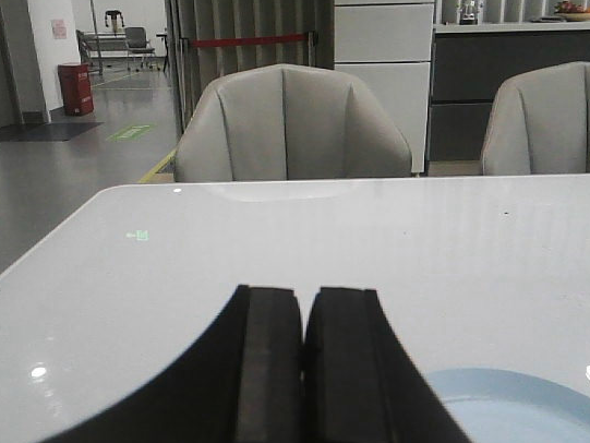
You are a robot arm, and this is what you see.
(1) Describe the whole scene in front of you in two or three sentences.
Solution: I am looking across a glossy white table, with my two dark gripper fingers at the bottom of the view and part of a pale blue round item beside them. Beige padded chairs stand on the far side, with a curtain and white and dark cabinets behind them. On the left, a grey floor leads back to a red bin and an area with more furniture.
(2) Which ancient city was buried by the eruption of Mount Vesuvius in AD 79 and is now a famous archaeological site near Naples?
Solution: Pompeii was buried by that eruption.
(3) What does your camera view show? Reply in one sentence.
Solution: My dark gripper fingers are over a white table with a pale blue round item on it, and there are beige upholstered chairs on the far side.
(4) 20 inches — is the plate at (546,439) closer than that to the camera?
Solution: yes
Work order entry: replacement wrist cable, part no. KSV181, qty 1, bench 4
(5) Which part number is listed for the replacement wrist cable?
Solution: The part number listed is KSV181.
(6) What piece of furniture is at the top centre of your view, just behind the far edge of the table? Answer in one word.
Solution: Chair
